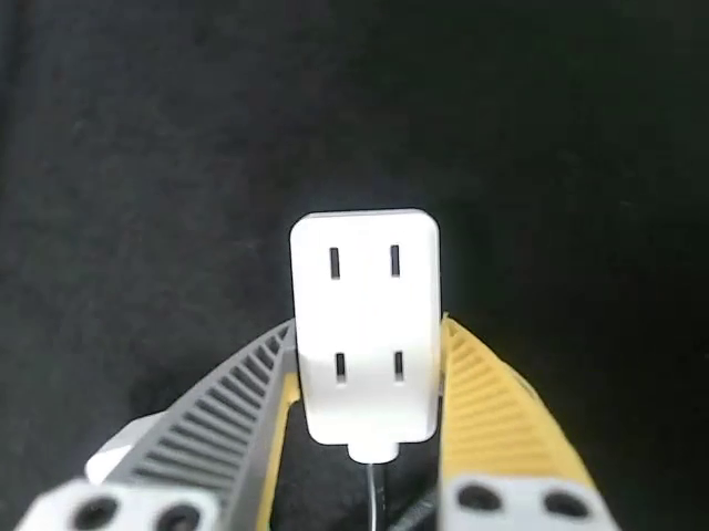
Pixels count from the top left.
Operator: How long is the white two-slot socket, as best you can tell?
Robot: Probably 0.058 metres.
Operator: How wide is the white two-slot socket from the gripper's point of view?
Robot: About 0.031 metres, judging by the image.
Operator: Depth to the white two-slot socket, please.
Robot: The white two-slot socket sits about 0.107 metres away.
